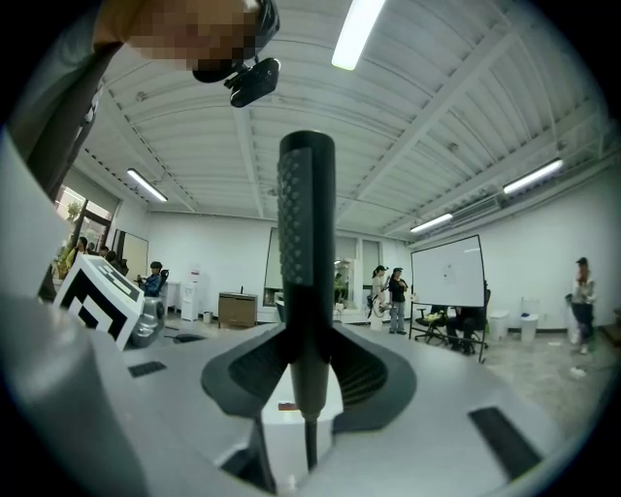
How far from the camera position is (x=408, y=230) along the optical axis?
13.043 feet

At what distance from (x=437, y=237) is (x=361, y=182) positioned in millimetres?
2788

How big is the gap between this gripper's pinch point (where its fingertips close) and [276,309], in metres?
3.589

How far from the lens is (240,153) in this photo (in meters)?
1.778

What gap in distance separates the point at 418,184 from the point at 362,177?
41.79 inches

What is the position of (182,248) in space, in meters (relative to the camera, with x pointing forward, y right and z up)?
(2.982, -3.256, 0.039)

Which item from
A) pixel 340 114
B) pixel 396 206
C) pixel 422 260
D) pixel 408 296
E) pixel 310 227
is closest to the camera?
pixel 310 227

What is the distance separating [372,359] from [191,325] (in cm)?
346.1

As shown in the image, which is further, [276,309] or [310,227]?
[276,309]

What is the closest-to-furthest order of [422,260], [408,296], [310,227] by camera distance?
[310,227] → [422,260] → [408,296]

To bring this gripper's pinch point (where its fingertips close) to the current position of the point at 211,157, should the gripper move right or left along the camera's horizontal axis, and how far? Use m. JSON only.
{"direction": "left", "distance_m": 1.547}

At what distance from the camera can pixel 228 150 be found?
1.694 m

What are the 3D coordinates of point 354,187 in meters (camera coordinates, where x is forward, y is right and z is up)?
(2.503, 0.778, 1.131)

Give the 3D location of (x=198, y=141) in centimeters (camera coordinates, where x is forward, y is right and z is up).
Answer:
(143.3, -156.7, 149.5)

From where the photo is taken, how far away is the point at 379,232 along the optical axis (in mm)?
4090

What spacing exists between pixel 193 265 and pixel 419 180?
199.50 inches

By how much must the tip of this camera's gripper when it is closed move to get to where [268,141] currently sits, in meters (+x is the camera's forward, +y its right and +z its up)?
(1.501, -0.563, 1.464)

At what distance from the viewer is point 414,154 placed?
1575mm

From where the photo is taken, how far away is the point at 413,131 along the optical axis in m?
1.150

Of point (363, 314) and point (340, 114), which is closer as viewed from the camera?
point (340, 114)

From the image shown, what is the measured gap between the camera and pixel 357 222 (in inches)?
155.41

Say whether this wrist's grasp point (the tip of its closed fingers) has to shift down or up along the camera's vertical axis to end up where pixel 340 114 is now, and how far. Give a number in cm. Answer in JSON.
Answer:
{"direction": "up", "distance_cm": 151.6}

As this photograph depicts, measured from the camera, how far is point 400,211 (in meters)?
3.032

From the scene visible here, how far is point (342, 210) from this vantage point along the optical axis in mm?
3196

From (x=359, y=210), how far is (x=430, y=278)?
6.825 ft

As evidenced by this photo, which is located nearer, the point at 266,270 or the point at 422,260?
the point at 422,260

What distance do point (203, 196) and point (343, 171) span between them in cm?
305.5
